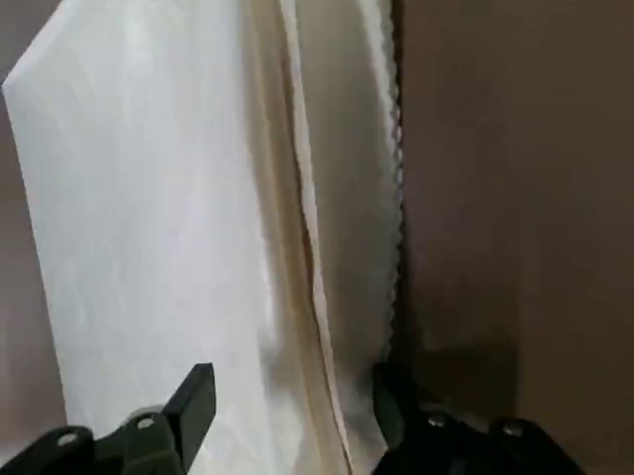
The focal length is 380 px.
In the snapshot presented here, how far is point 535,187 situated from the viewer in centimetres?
10.5

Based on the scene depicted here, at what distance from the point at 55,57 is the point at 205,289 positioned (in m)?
0.209

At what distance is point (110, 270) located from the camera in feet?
0.854

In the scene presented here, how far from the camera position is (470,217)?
117 millimetres

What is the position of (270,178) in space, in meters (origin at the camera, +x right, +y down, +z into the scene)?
(-0.018, -0.023, 0.147)

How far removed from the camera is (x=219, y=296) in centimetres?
18.4

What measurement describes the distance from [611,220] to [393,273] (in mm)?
64

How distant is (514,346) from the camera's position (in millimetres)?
114

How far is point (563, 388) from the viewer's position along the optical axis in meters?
0.107

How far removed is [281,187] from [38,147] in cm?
27.7

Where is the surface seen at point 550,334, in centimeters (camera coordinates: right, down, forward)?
(6.5, 2.7, 10.7)

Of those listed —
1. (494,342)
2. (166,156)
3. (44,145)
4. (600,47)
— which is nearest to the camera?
(600,47)

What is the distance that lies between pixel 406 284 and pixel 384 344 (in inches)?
0.98

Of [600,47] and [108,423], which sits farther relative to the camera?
[108,423]

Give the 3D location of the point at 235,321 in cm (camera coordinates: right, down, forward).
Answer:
(-3.8, 3.8, 17.8)

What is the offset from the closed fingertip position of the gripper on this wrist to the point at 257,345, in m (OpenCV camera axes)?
(-0.018, -0.008, 0.013)

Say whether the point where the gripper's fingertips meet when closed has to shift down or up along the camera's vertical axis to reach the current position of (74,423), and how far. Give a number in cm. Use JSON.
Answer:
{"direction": "down", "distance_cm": 12.1}

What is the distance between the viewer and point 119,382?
0.281m

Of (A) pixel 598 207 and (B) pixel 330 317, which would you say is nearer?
(A) pixel 598 207

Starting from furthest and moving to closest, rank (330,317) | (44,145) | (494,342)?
1. (44,145)
2. (330,317)
3. (494,342)

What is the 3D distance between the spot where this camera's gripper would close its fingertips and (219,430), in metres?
0.080

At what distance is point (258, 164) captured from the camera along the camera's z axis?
0.150 m

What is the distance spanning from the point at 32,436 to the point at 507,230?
0.556 meters

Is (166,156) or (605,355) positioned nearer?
(605,355)

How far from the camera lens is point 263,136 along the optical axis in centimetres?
14.7

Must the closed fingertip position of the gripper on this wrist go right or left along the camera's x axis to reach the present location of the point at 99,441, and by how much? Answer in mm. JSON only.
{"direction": "left", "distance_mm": 50}

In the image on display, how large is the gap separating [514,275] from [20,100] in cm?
39.0
